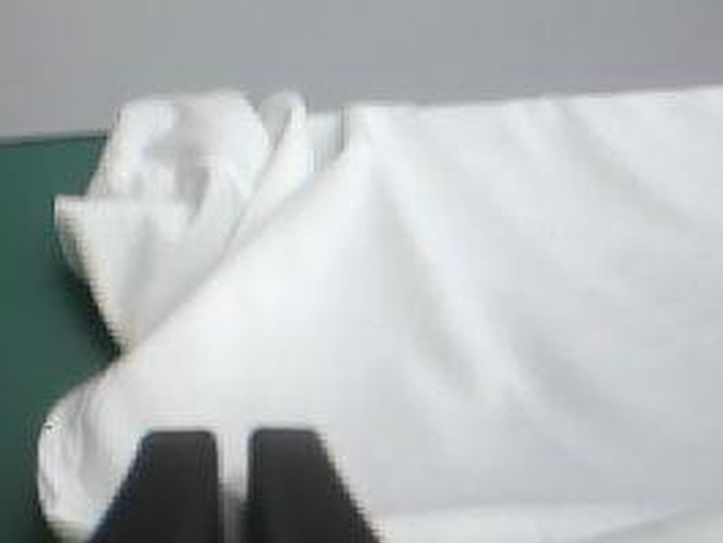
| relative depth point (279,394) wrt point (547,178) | -3 inches |
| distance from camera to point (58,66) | 22 inches |
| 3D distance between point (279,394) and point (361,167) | 4 inches |
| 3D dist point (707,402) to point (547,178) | 4 inches |
